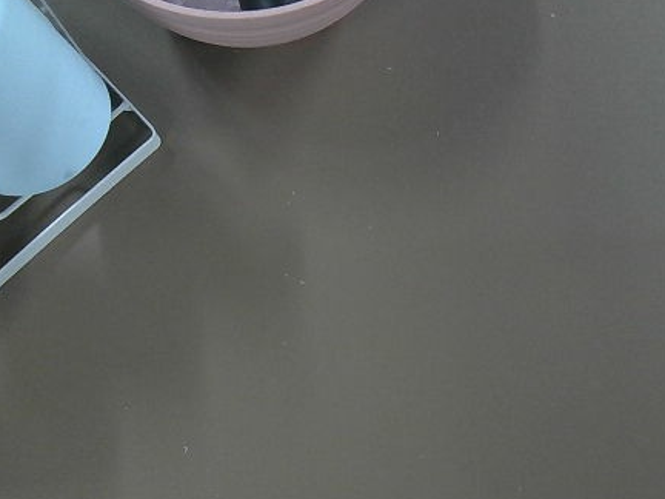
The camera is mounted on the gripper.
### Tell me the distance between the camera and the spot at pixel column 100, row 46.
43 cm

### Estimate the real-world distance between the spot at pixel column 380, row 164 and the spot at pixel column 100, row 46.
18 cm

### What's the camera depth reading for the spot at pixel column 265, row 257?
40 cm

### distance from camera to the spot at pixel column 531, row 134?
42 cm

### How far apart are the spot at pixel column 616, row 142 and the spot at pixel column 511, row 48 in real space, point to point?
8 cm

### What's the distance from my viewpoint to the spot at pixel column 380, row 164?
42 cm

